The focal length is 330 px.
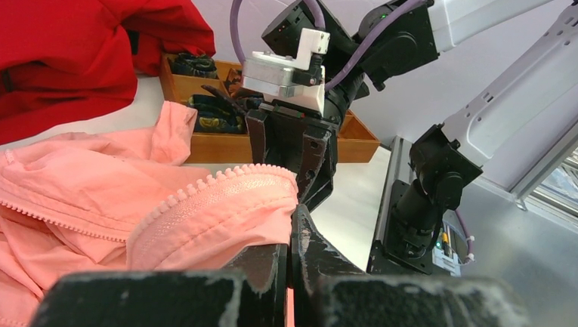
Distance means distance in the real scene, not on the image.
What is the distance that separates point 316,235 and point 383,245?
0.369 meters

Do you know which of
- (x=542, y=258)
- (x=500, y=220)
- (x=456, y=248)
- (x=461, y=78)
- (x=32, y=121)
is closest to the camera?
(x=32, y=121)

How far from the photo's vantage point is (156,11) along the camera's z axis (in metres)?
0.477

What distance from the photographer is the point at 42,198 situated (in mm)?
234

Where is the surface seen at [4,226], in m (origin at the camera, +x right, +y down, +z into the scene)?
(-0.206, 0.046, 0.238)

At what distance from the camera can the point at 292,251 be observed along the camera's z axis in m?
0.092

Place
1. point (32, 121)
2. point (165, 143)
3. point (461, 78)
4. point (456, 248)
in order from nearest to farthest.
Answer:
point (165, 143) < point (32, 121) < point (456, 248) < point (461, 78)

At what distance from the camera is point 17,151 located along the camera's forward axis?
29.2cm

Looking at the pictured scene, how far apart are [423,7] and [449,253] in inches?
13.88

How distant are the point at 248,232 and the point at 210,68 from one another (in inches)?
20.26

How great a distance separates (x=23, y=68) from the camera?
37.7 cm

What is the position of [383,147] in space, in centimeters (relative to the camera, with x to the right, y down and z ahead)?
(21.9, -3.7, 75.3)

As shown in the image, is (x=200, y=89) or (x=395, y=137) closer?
(x=200, y=89)

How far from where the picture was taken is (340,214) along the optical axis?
47.1 centimetres

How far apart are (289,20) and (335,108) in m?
0.093

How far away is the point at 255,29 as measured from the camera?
2.505 feet

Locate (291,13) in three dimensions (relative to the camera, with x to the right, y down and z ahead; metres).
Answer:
(0.002, -0.140, 0.307)

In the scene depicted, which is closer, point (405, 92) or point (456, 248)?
point (456, 248)

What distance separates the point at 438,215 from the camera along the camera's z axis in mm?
460

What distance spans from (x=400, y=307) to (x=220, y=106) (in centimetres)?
49.4

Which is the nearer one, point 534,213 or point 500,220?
point 500,220

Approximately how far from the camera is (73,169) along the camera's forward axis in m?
0.254

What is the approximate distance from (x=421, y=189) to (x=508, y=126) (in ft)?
0.434
